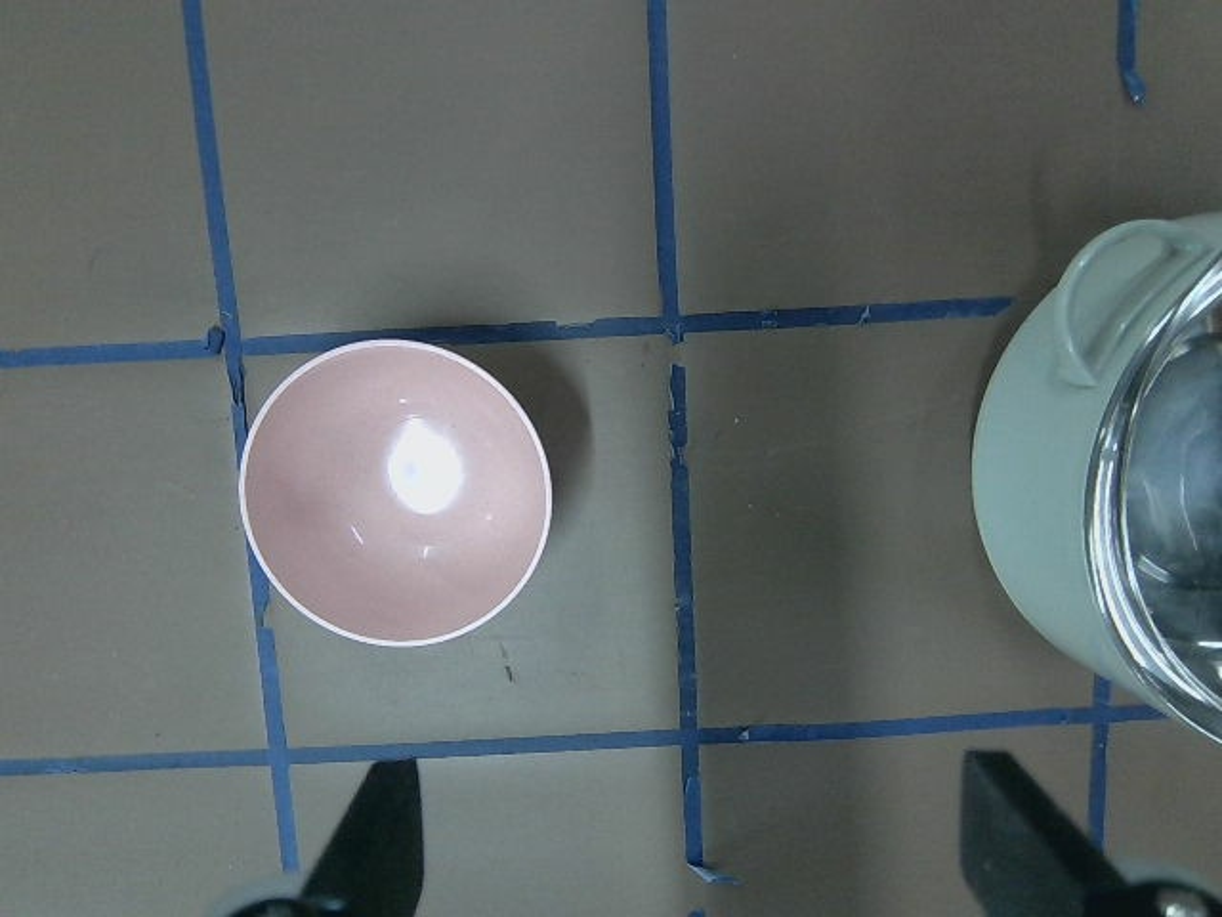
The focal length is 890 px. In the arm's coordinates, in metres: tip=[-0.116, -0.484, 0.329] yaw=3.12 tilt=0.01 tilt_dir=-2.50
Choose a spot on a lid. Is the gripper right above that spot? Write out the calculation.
Lid: at (1156, 476)
Where the gripper would land: (637, 501)
Offset right in the picture ≈ 0.264 m
Offset up in the picture ≈ 0.014 m
Picture right, in the arm's axes = (cos(yaw), sin(yaw)) = (cos(3.12), sin(3.12)) = (-1.000, 0.022)
Picture up, in the arm's axes = (-sin(yaw), cos(yaw)) = (-0.022, -1.000)
Move = offset right × picture right + offset up × picture up = 0.264 × (-1.000, 0.022) + 0.014 × (-0.022, -1.000) = (-0.264, -0.008) m
New position = tip + move = (-0.116, -0.484) + (-0.264, -0.008) = (-0.380, -0.492) m
Length of the move = √((-0.264)² + (-0.008)²) = 0.264 m
Lined up (within 0.02 m)? 0.264 ≥ 0.02, so no
